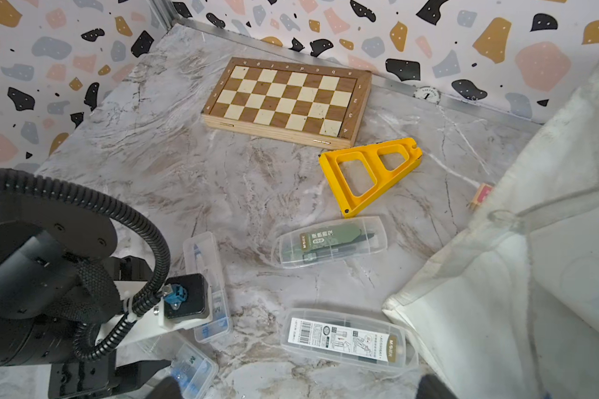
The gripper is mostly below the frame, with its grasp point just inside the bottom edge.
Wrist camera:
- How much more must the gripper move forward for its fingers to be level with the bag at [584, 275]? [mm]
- 170 mm
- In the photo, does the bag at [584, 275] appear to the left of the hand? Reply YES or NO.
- NO
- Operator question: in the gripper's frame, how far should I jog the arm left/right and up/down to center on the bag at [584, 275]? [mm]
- right 256 mm, down 85 mm
